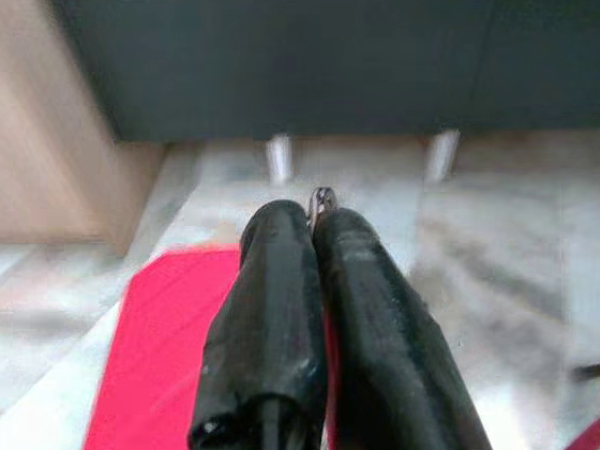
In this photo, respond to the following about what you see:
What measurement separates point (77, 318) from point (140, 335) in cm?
63.3

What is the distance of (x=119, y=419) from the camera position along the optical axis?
1.090 ft

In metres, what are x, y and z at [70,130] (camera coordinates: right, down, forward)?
(-0.446, -0.184, 0.816)

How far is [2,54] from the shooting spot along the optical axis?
2.135 feet

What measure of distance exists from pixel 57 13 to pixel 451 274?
91.4 cm

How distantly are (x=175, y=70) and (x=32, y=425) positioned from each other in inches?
28.14

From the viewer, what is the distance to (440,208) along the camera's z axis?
1.051 m

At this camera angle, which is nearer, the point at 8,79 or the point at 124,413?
the point at 124,413

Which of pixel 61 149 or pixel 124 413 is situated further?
pixel 61 149

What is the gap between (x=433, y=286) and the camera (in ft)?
2.981

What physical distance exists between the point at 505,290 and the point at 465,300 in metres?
0.086

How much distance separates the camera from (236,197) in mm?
1129

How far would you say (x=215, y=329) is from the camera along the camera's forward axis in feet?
0.202

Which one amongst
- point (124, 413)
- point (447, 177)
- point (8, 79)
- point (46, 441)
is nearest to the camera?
point (124, 413)

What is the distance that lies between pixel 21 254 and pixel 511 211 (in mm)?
1191

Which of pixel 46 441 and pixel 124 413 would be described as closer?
pixel 124 413

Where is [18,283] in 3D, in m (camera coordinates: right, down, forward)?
(-0.659, 0.137, 0.985)

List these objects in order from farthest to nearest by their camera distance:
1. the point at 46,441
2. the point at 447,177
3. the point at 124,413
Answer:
the point at 447,177 → the point at 46,441 → the point at 124,413

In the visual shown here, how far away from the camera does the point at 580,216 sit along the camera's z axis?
100.1 cm

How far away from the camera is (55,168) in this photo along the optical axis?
0.803m

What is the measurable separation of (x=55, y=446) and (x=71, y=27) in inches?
29.67

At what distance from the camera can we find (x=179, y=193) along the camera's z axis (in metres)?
1.159

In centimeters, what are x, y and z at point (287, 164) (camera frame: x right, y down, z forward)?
(-3.4, -15.6, 111.1)
